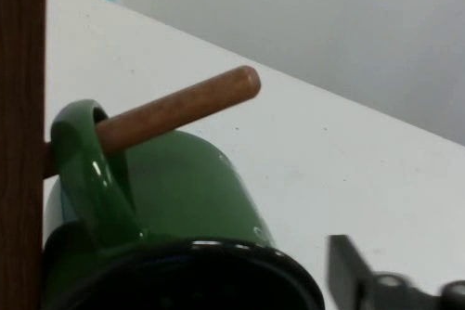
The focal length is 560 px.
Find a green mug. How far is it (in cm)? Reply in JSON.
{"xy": [161, 240], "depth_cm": 15.3}
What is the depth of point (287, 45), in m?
0.852
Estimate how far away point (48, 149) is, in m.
0.162
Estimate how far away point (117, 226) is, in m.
0.153
